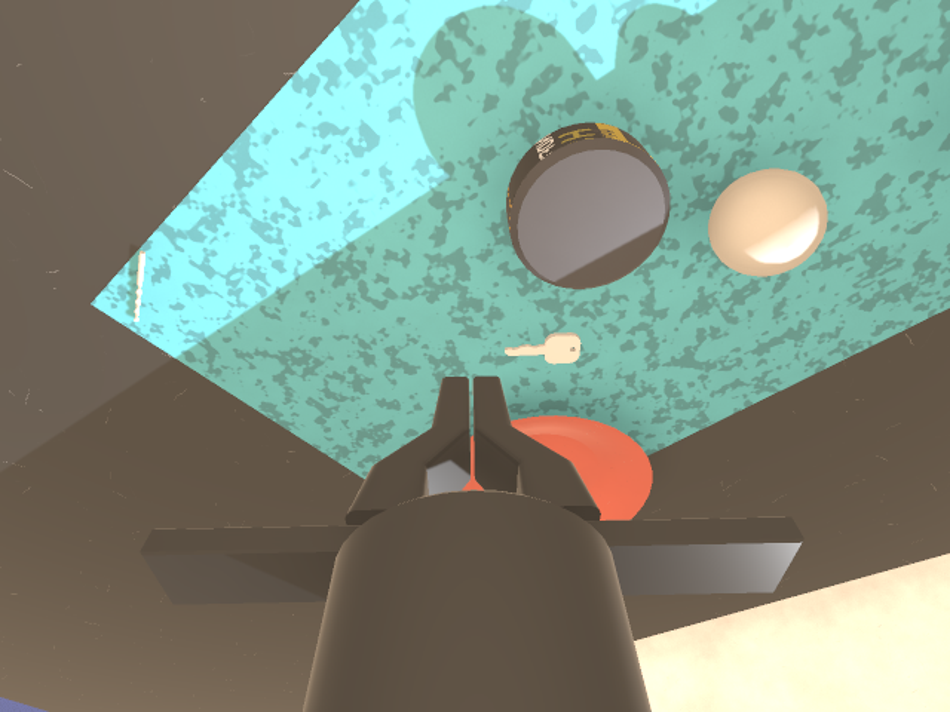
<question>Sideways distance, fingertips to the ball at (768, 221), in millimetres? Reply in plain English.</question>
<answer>The side offset from the fingertips to the ball at (768, 221) works out to 149 mm to the right.</answer>
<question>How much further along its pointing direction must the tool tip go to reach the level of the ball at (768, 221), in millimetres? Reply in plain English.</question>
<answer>Counting only the direction the gripper points, the ball at (768, 221) is ahead of the jaw tips by 139 mm.</answer>
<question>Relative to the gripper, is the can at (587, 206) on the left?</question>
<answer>No.</answer>
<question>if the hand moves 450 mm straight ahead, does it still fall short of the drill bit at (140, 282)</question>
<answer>No.</answer>
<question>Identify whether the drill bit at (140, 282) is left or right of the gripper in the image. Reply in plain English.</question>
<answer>Aligning the TCP with the drill bit at (140, 282) requires a shift to the left.</answer>
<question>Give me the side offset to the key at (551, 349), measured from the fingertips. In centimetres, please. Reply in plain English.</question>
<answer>The left/right gap between the gripper fingers and the key at (551, 349) measures 5.8 cm to the right.</answer>
